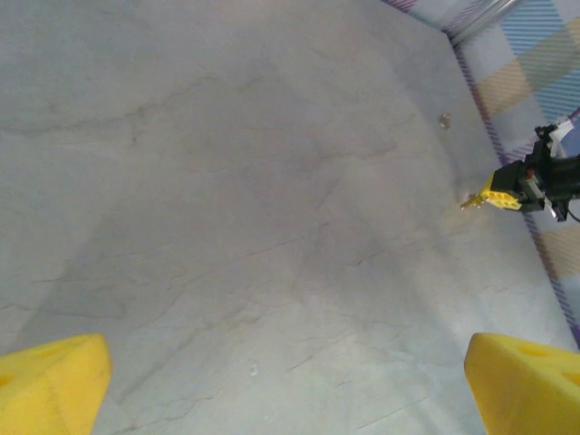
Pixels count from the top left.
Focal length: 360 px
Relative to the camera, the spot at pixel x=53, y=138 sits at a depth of 24.9 centimeters.
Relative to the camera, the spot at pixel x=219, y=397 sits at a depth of 24.9 centimeters.
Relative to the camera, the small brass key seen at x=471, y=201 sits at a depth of 53.9 centimeters.
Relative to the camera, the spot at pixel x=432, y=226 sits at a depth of 46.9 centimeters.
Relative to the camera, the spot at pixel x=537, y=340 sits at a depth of 51.4 centimeters.
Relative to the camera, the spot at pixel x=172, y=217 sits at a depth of 27.7 centimeters.
